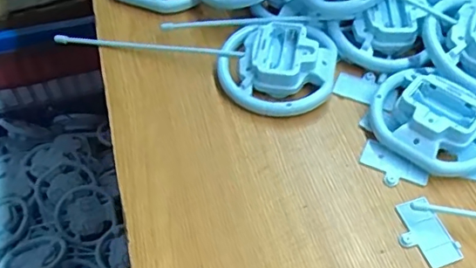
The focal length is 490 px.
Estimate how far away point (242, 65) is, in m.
0.42
